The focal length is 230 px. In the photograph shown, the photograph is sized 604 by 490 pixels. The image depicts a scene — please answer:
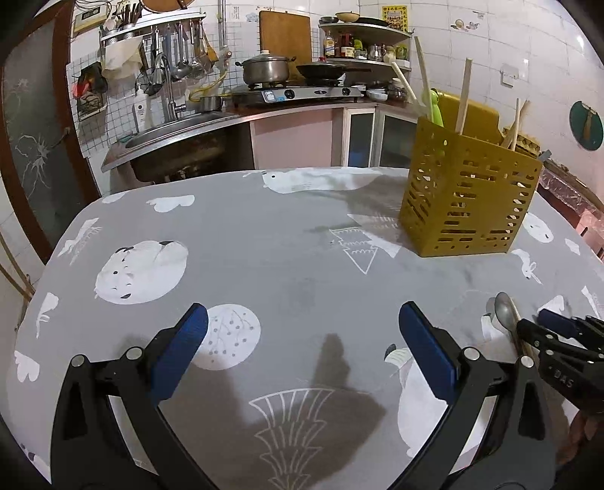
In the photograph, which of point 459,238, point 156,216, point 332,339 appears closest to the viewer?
point 332,339

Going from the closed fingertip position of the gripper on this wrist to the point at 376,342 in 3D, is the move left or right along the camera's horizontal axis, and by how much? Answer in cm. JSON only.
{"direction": "right", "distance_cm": 5.4}

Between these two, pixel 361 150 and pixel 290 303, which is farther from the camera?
pixel 361 150

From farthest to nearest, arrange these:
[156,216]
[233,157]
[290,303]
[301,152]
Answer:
[301,152], [233,157], [156,216], [290,303]

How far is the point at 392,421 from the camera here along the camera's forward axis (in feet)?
0.343

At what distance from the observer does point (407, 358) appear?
139mm

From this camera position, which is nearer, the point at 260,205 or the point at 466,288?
the point at 466,288

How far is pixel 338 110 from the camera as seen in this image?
3.774ft

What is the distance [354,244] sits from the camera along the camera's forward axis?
22.9cm

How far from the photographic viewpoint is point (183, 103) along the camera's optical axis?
1007 mm

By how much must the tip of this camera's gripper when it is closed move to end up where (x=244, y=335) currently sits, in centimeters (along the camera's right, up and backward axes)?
(-4.2, -3.4, -2.6)

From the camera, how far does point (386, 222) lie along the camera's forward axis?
25.8cm

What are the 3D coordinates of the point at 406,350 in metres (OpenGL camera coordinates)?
(0.076, -0.080, -0.145)

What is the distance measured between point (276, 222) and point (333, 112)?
45.87 inches

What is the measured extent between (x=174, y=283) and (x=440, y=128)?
27.6cm

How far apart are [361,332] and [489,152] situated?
18.7 cm

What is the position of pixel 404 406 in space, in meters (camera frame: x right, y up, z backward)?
(0.066, -0.108, -0.112)

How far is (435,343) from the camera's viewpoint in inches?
2.87

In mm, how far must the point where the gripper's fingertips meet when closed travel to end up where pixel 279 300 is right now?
55

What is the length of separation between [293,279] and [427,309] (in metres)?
0.119

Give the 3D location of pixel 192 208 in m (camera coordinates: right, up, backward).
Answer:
(-0.145, 0.043, -0.284)

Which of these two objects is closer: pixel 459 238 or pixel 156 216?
pixel 459 238

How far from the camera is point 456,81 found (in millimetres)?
1145

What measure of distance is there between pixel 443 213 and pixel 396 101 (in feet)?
5.610

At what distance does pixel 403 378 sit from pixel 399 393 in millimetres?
11

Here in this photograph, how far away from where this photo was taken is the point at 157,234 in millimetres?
242

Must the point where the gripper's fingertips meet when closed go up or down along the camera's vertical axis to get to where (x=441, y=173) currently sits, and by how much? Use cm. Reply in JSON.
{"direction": "up", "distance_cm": 9.3}
